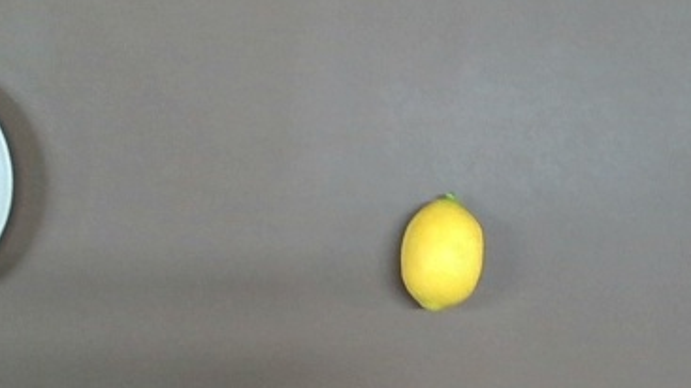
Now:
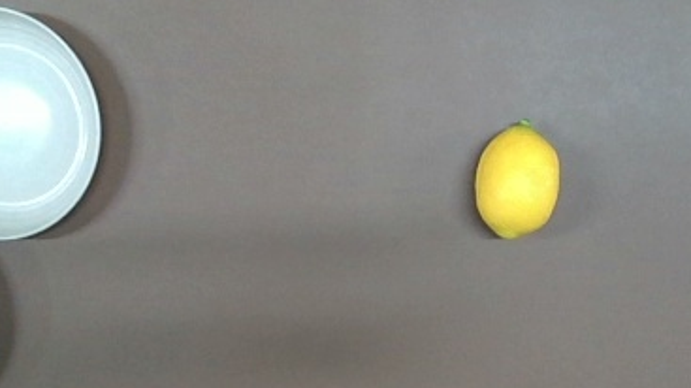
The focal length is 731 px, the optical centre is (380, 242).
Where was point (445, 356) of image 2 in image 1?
out of view
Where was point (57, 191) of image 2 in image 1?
out of view
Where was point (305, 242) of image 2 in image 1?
[226, 308]
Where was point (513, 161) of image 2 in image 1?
[439, 234]
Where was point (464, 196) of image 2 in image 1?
[389, 267]
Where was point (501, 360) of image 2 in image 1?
out of view
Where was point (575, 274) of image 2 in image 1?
[496, 344]
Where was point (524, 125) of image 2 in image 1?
[449, 198]
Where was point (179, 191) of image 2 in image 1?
[94, 252]
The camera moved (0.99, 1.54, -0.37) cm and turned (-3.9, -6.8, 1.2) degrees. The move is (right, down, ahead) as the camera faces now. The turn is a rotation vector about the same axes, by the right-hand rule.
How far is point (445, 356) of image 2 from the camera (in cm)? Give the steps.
In image 1: out of view, so can't triangulate
Depth by eye ~ 63.0 cm
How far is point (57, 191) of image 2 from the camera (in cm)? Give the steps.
In image 1: out of view, so can't triangulate
Depth by eye ~ 63.2 cm
